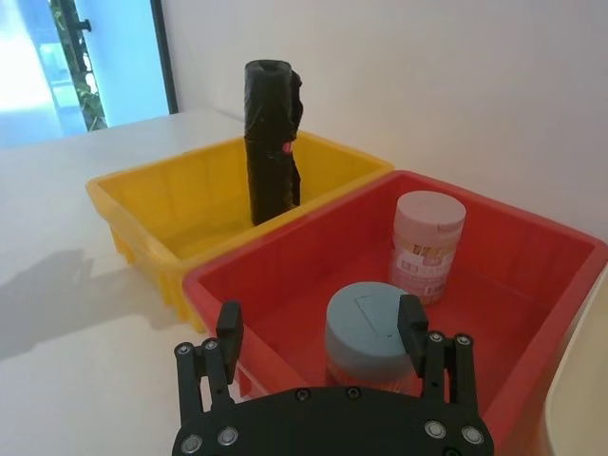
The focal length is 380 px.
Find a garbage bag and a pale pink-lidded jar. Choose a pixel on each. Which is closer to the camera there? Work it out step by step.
Garbage bag: at (271, 142), depth ≈ 33.6 cm
Pale pink-lidded jar: at (427, 242), depth ≈ 26.3 cm
Comparison: 26.3 < 33.6
Answer: pale pink-lidded jar
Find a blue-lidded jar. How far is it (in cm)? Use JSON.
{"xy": [366, 328], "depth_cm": 17.6}
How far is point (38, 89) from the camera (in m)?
2.279
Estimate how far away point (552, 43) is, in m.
0.305
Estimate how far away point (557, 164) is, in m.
0.339
